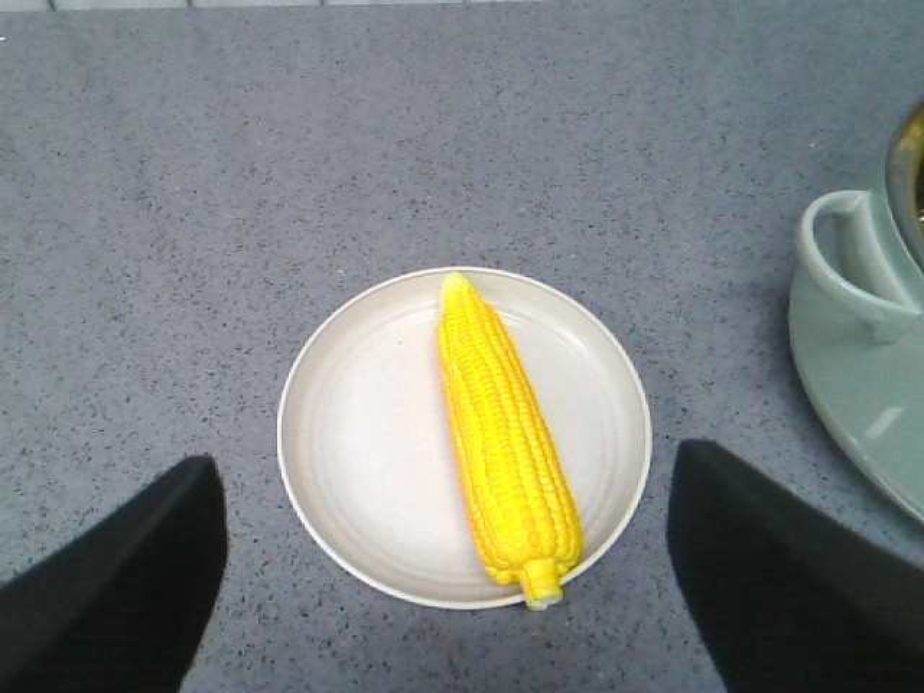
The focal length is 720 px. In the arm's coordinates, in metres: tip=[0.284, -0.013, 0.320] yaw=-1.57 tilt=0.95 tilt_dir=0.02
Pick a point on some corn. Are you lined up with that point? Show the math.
Corn: pixel (521, 511)
Going straight down, the gripper lands at: (446, 678)
Error right in the picture ≈ 0.033 m
Error up in the picture ≈ 0.059 m
Picture right, in the arm's axes = (cos(yaw), sin(yaw)) = (cos(-1.57), sin(-1.57)) = (0.001, -1.000)
Picture up, in the arm's axes = (-sin(yaw), cos(yaw)) = (1.000, 0.001)
Move = error right · picture right + error up · picture up = 0.033 · (0.001, -1.000) + 0.059 · (1.000, 0.001) = (0.059, -0.033) m
Goal = tip + move = (0.284, -0.013) + (0.059, -0.033) = (0.343, -0.046) m
Length of the move = √(0.059² + (-0.033)²) = 0.068 m
Lined up (within 0.02 m)? 0.068 ≥ 0.02, so no
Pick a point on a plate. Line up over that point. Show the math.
Plate: pixel (367, 468)
Going straight down, the gripper lands at: (446, 678)
Error right in the picture ≈ -0.042 m
Error up in the picture ≈ 0.097 m
Picture right, in the arm's axes = (cos(yaw), sin(yaw)) = (cos(-1.57), sin(-1.57)) = (0.001, -1.000)
Picture up, in the arm's axes = (-sin(yaw), cos(yaw)) = (1.000, 0.001)
Move = error right · picture right + error up · picture up = -0.042 · (0.001, -1.000) + 0.097 · (1.000, 0.001) = (0.097, 0.042) m
Goal = tip + move = (0.284, -0.013) + (0.097, 0.042) = (0.381, 0.029) m
Length of the move = √(0.097² + 0.042²) = 0.106 m
Lined up before moving (within 0.02 m)? 0.106 ≥ 0.02, so no
